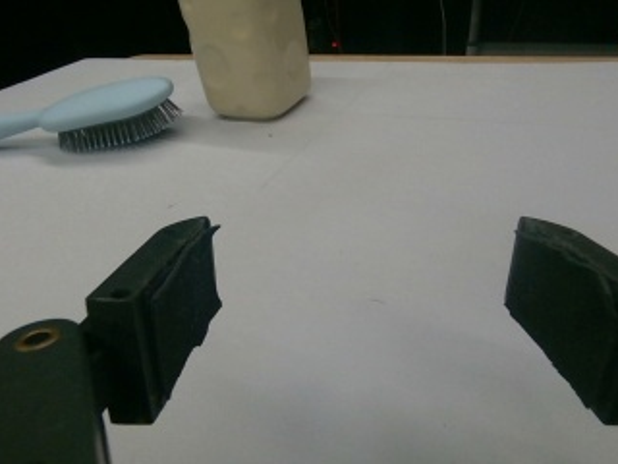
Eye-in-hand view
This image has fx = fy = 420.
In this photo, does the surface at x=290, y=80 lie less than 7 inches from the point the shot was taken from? No
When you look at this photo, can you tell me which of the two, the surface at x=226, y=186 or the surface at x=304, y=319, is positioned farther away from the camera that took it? The surface at x=226, y=186
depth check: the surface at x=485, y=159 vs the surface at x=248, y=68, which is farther The surface at x=248, y=68
